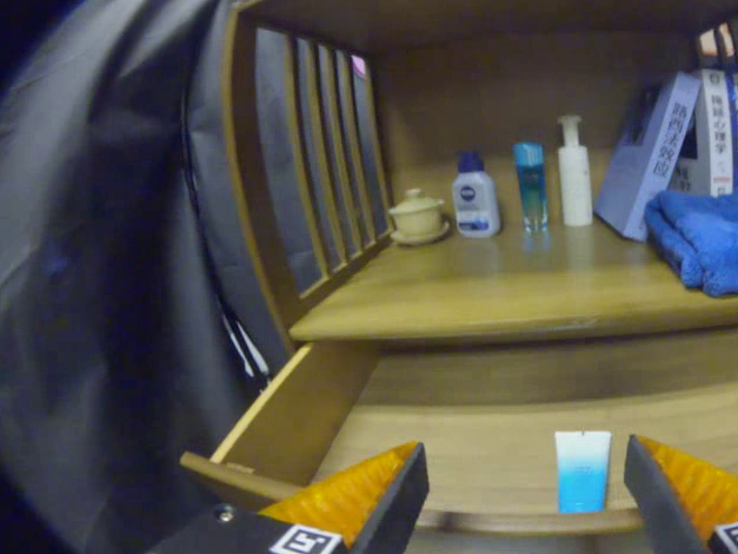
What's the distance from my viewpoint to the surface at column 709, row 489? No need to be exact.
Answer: The depth is 6 centimeters.
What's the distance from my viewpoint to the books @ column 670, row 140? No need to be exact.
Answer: The depth is 31 centimeters.
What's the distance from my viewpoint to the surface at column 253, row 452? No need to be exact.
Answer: The depth is 26 centimeters.
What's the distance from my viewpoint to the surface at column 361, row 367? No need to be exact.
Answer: The depth is 43 centimeters.
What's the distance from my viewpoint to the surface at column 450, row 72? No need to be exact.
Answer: The depth is 54 centimeters.
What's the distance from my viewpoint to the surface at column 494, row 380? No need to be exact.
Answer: The depth is 37 centimeters.
